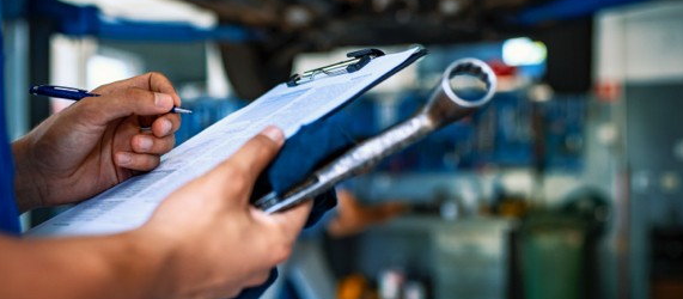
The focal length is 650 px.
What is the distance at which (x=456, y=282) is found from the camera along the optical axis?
18.7ft

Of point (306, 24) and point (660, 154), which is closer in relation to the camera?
point (306, 24)

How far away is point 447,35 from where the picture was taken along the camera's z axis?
10.4 feet

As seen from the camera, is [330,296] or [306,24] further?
[330,296]

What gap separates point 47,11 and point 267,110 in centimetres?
184

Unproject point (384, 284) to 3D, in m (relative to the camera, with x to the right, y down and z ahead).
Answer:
(0.41, 1.28, 6.22)

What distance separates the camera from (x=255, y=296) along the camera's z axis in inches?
26.0

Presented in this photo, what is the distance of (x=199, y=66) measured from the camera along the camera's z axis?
4.17 m

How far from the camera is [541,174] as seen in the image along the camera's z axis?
624cm

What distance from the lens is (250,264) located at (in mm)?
585

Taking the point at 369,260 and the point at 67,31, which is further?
the point at 369,260

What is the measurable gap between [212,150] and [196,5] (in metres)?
2.35

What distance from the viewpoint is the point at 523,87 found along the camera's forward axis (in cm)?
595

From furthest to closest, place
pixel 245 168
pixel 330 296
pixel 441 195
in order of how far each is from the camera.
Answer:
pixel 441 195, pixel 330 296, pixel 245 168

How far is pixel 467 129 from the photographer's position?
20.1 feet

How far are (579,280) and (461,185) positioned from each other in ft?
4.92

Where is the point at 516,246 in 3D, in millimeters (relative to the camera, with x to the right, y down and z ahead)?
(1575, 879, 5904)

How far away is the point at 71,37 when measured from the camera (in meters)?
2.55

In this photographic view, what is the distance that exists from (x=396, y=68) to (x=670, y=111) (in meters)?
5.49

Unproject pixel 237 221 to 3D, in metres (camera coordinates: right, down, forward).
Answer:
(-0.09, 0.06, 0.56)

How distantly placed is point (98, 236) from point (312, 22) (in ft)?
8.64

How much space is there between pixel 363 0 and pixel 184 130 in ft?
6.52

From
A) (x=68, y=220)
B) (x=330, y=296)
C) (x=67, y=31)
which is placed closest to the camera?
(x=68, y=220)
